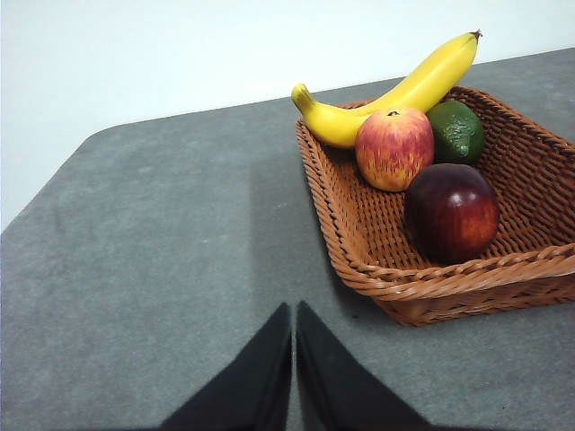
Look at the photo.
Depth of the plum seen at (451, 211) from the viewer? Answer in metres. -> 0.263 metres or so.
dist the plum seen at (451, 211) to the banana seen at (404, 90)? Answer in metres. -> Roughly 0.189 metres.
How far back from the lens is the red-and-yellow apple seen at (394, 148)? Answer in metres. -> Looks like 0.343 metres.
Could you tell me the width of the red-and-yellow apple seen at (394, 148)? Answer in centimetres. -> About 6.8 centimetres.
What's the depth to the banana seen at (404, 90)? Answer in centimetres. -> The banana seen at (404, 90) sits about 40.6 centimetres away.
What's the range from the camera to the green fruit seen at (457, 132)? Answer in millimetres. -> The camera is 367 millimetres from the green fruit seen at (457, 132).
